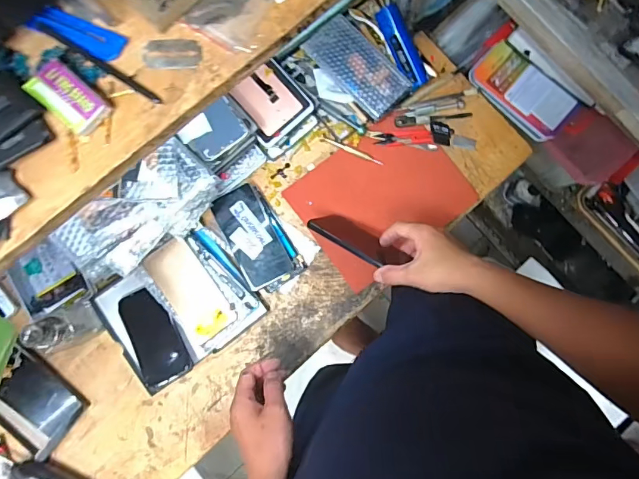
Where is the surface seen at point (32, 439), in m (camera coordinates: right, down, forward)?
(-0.415, 0.288, 0.708)

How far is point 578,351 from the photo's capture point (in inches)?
15.13

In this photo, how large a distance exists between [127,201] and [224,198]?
16.2 cm

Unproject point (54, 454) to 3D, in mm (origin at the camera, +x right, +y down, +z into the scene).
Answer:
(-383, 310, 707)

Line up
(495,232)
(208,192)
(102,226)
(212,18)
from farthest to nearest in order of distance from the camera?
(495,232)
(208,192)
(102,226)
(212,18)

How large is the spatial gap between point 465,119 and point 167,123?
51.9cm

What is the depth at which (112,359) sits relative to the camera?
0.720 meters

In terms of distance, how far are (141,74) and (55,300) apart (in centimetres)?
51.9

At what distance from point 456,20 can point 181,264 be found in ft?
2.125

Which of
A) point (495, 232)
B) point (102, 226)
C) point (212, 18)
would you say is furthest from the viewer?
point (495, 232)

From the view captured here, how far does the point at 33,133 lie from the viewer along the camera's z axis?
317 mm

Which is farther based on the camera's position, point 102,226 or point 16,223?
point 102,226

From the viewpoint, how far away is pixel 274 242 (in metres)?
0.692

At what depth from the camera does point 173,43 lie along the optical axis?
322mm

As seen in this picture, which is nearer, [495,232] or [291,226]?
[291,226]

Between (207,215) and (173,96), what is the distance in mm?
392

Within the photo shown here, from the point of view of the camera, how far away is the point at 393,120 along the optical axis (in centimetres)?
68.5

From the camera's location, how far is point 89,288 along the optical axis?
2.325ft

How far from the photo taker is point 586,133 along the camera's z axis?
0.690m

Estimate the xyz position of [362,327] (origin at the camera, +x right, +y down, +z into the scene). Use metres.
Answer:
(0.139, 0.272, 1.385)

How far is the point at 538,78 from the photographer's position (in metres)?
0.674

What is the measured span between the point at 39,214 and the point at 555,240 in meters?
1.190

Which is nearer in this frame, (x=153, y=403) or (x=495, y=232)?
(x=153, y=403)
